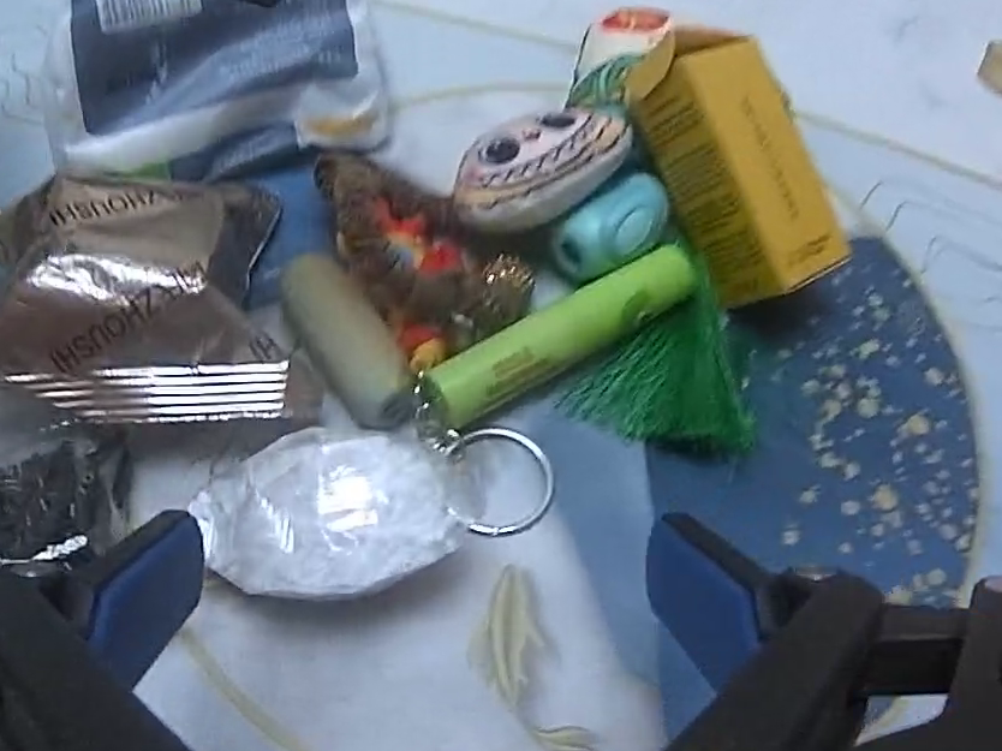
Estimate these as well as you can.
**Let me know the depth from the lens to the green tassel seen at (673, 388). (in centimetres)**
Approximately 23.6 centimetres.

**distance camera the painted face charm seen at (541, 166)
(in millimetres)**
Approximately 241 millimetres.

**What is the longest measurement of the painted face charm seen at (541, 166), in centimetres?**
Approximately 5.6 centimetres.

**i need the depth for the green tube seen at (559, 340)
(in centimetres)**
Approximately 23.4 centimetres.

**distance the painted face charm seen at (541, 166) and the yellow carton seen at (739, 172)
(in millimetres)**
Approximately 55 millimetres.

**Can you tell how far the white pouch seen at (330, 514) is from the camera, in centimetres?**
Approximately 19.2 centimetres.

